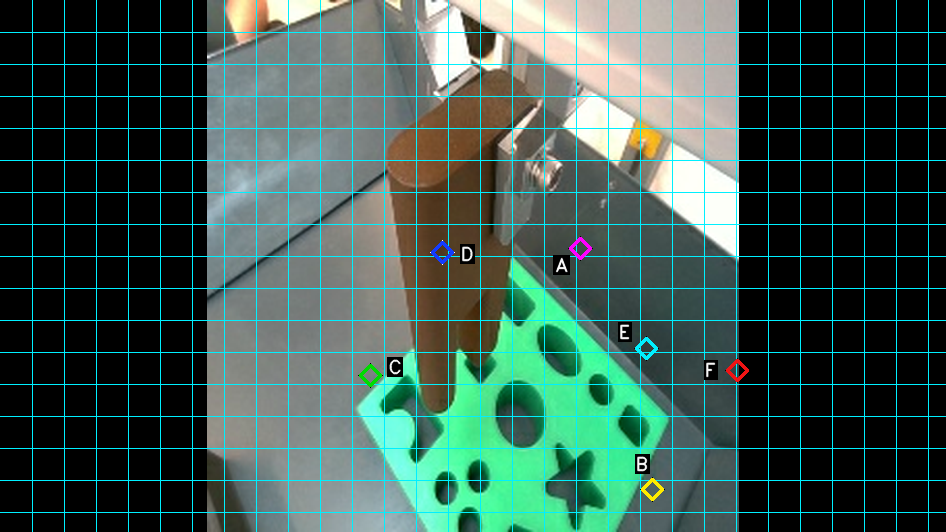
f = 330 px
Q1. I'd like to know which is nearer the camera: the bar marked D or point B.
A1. The bar marked D.

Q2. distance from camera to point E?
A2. 400 mm.

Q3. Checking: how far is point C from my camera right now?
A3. 400 mm.

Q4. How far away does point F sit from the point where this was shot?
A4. 336 mm.

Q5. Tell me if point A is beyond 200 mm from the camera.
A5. Yes.

